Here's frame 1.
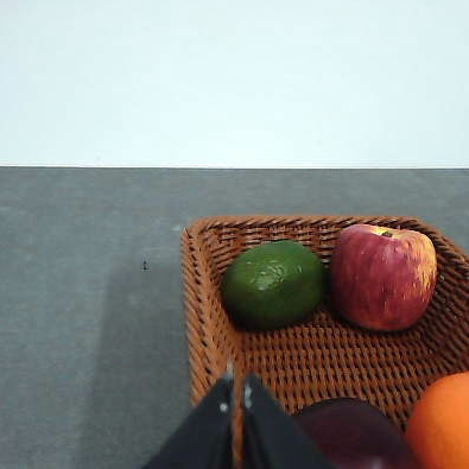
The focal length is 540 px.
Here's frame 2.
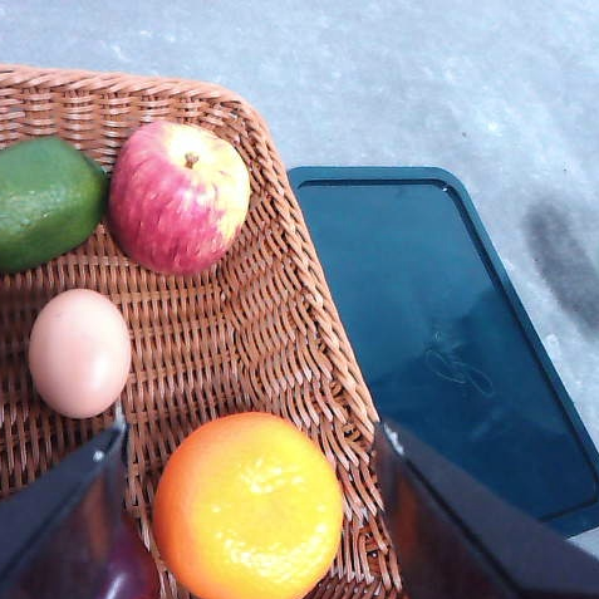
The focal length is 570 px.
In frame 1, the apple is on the right.
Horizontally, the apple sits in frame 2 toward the left.
